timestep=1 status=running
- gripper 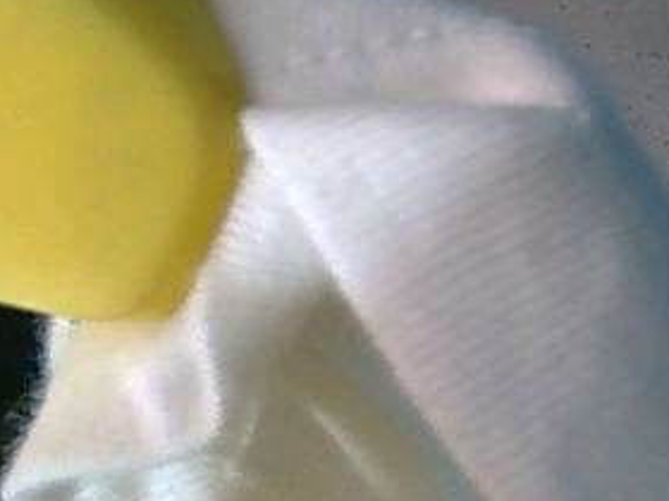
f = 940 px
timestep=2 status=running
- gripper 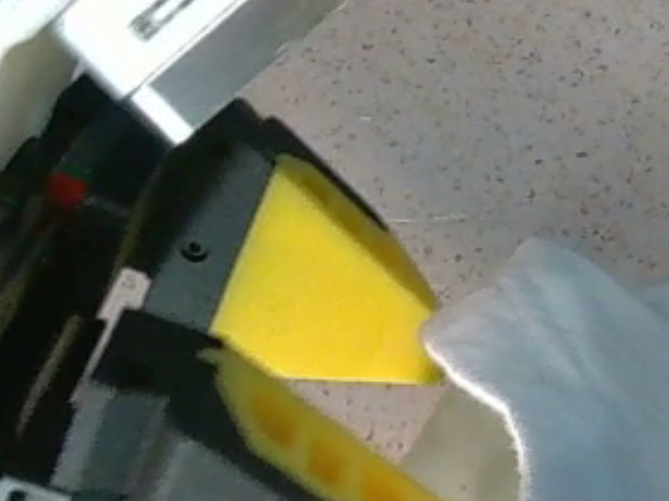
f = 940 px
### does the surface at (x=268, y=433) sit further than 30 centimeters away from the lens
no

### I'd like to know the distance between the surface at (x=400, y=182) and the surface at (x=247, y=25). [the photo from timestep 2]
28.1 centimeters

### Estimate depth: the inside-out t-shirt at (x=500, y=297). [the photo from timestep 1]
4.5 centimeters

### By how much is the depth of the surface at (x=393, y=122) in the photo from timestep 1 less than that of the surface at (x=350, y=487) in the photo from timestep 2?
9.4 centimeters

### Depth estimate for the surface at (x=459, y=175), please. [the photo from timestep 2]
40.3 centimeters

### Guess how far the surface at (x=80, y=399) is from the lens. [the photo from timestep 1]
5.9 centimeters

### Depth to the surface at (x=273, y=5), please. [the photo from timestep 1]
5.3 centimeters

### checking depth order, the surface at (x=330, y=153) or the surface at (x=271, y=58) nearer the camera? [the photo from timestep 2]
the surface at (x=271, y=58)

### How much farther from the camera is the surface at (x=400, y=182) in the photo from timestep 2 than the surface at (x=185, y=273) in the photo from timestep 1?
35.9 centimeters

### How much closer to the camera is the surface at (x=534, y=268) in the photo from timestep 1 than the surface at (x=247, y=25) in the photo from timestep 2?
9.0 centimeters

